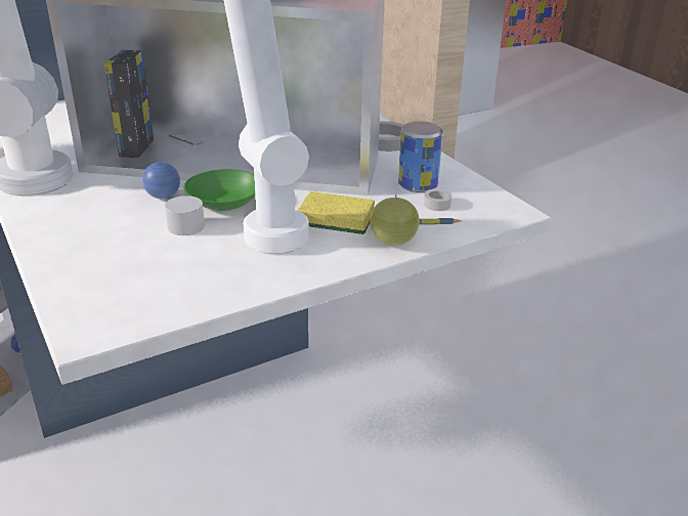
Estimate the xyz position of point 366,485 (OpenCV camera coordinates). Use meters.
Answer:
(0.059, 0.603, 1.945)

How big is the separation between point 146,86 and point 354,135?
402 millimetres

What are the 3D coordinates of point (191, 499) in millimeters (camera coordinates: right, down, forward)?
(-390, 619, 1907)

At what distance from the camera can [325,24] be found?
1.331 meters

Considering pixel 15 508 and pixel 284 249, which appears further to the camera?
pixel 15 508

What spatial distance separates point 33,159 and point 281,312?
55.9 centimetres

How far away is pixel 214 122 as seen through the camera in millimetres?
1463

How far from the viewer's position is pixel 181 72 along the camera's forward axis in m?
1.419

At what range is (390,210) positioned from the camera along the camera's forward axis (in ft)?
3.661

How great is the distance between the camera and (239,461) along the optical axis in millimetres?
2018

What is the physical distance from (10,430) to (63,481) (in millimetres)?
277

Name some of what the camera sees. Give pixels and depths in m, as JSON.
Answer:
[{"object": "box", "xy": [129, 102], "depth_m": 1.331}, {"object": "ball", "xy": [161, 180], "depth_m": 1.240}, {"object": "sponge", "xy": [337, 212], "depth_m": 1.189}]

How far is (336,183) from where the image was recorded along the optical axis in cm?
130.8

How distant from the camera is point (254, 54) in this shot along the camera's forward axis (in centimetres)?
97.8

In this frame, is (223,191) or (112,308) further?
(223,191)

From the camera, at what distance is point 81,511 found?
1874 millimetres

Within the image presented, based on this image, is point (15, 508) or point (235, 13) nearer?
point (235, 13)

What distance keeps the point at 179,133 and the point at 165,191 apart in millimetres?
275
